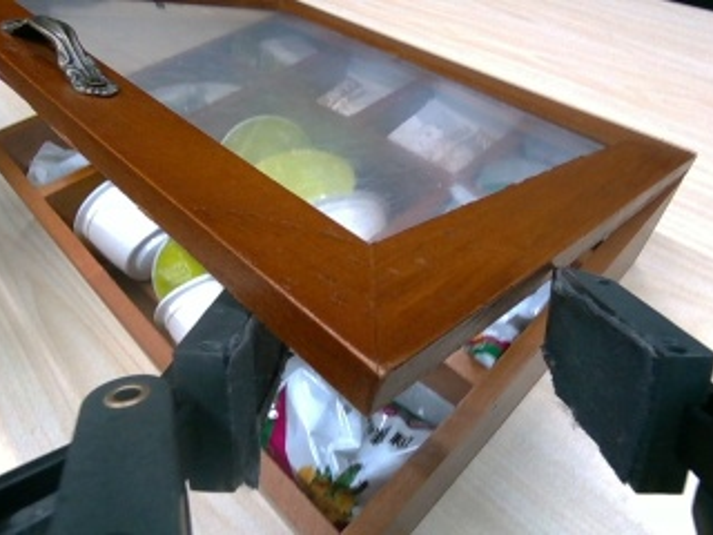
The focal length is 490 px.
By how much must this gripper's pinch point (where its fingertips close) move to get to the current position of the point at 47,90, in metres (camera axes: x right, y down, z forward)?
(-0.090, -0.051, 0.012)

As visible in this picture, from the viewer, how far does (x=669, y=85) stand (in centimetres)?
33.3

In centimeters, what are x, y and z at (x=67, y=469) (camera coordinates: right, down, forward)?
(-3.1, 2.1, 5.2)

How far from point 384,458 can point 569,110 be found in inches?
6.93

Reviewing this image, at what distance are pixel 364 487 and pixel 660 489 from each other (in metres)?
0.085

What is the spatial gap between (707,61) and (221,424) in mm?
440

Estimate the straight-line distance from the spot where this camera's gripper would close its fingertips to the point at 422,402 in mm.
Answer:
63

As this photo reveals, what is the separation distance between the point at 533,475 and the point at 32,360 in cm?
21.1

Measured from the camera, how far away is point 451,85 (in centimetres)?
24.2

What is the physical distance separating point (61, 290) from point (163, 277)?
0.286 ft

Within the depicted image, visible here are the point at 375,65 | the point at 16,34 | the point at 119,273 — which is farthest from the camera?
the point at 375,65

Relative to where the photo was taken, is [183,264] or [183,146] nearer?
[183,146]

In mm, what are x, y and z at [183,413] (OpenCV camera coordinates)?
(-25, 21, 70)

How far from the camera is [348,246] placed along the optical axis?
86 millimetres

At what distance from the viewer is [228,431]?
0.070 meters

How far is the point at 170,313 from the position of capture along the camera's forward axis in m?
0.169

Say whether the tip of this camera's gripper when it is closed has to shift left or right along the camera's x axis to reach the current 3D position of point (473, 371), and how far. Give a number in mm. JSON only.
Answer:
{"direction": "right", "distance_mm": 21}

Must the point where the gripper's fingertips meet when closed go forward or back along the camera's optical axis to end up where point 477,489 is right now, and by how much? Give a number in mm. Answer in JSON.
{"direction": "forward", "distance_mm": 56}

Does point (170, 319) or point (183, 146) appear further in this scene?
point (170, 319)

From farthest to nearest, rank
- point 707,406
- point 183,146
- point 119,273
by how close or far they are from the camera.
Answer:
point 119,273 → point 183,146 → point 707,406

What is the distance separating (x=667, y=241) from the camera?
0.781 feet

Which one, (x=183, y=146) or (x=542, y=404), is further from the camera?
(x=542, y=404)

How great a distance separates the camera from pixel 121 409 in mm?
61

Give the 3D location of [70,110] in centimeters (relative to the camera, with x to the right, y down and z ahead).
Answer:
(-6.7, -3.7, 11.5)

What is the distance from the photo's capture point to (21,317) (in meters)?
0.229

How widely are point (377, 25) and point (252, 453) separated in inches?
16.33

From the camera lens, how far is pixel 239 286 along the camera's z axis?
8.0 cm
